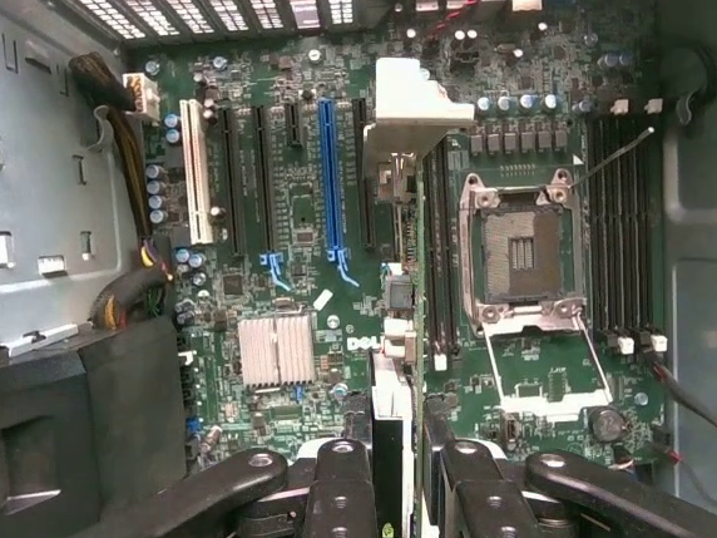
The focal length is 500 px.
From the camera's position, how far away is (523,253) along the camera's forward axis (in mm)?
308

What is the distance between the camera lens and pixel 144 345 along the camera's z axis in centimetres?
25.2

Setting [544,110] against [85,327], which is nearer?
[85,327]

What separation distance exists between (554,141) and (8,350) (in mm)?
300

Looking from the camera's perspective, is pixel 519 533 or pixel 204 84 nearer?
pixel 519 533

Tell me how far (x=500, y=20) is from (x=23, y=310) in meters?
0.292

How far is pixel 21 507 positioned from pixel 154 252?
0.136m

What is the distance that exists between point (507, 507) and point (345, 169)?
24.3cm

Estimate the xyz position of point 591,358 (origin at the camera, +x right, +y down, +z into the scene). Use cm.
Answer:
(14.8, 5.7, 31.0)

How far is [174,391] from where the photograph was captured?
0.283 m

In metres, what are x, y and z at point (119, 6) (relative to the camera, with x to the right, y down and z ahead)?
(-0.122, -0.134, 0.251)

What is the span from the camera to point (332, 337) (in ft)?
1.032

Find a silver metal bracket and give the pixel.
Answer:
[408,113]

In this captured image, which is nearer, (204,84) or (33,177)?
(33,177)

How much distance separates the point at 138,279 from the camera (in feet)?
0.823

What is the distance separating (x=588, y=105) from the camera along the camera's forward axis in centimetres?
30.0

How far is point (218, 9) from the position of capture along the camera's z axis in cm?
26.1

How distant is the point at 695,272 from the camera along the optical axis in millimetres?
284

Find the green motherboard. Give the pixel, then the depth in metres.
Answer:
(300, 211), 0.309 metres
